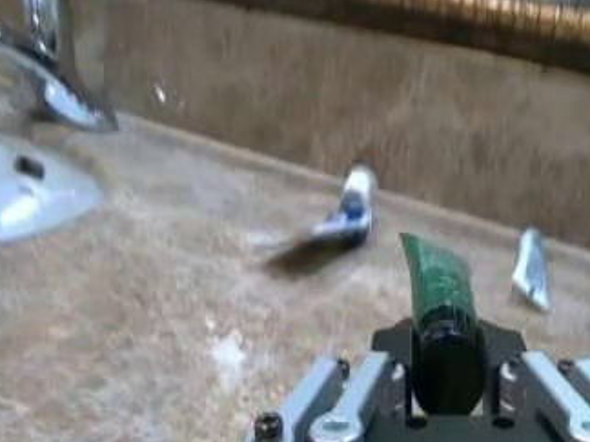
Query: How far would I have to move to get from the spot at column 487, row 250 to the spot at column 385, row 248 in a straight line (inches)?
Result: 4.0 inches
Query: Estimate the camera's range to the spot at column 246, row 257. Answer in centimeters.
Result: 47.5 centimeters
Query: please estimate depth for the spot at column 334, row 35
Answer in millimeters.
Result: 648 millimeters
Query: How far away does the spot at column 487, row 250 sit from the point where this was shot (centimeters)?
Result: 53.1 centimeters
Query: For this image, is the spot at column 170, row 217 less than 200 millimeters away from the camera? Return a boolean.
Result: False
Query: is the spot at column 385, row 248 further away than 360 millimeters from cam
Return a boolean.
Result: True
